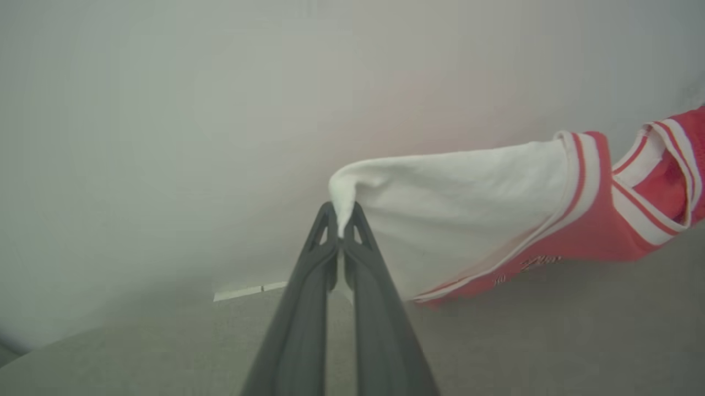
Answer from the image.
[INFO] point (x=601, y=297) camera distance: 25.3 cm.
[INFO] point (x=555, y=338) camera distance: 22.0 cm.
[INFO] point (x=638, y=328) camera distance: 22.4 cm.
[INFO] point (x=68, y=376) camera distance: 21.7 cm.
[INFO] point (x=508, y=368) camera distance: 20.3 cm.
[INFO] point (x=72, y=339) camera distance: 25.3 cm.
